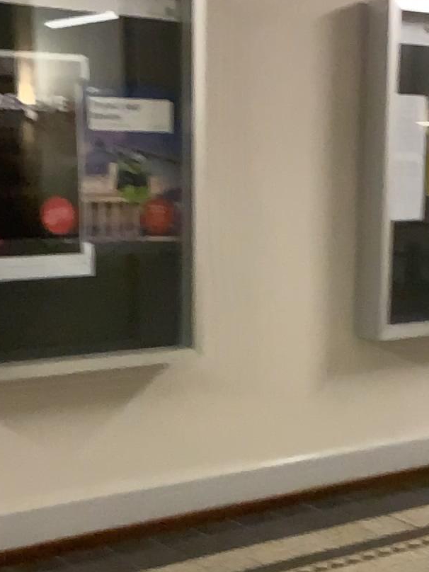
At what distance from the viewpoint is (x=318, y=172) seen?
498 centimetres

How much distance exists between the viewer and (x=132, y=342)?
441 cm

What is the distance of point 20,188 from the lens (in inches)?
162

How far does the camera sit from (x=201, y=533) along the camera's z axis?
4.54 m

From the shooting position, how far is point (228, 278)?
4.74 metres

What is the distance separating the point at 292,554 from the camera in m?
4.30

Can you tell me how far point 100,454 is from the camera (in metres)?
4.48

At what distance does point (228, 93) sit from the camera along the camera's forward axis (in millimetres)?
4675
